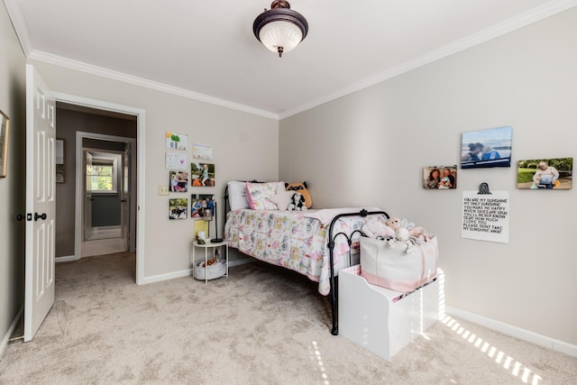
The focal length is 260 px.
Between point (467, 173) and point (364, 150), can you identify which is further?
point (364, 150)

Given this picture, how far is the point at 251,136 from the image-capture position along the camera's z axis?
406 cm

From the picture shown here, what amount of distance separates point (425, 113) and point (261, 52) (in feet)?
5.38

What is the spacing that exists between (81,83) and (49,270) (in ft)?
6.14

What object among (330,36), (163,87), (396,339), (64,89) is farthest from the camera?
(163,87)

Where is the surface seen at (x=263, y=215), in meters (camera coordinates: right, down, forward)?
(-0.28, 0.25, 2.91)

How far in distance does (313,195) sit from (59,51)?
3.13 m

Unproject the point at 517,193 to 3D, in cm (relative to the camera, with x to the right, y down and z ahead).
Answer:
(171, 1, 196)

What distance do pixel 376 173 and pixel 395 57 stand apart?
1.15 metres

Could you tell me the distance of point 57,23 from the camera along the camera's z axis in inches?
81.6

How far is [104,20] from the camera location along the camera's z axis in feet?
6.61

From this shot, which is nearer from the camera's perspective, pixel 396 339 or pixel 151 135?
pixel 396 339

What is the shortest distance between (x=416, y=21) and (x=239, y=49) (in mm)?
1462

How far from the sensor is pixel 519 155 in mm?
1952

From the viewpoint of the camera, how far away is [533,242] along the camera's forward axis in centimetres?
190

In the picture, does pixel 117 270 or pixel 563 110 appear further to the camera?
pixel 117 270

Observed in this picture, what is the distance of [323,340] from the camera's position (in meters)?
1.90

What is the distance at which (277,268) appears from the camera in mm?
3754

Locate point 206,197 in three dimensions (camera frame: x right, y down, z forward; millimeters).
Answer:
(-1120, 61, 3561)

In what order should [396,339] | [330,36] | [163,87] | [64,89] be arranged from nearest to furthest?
1. [396,339]
2. [330,36]
3. [64,89]
4. [163,87]

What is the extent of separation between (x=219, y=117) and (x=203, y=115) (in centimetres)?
24

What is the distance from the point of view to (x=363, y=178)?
9.98 feet

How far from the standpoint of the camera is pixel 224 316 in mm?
2275
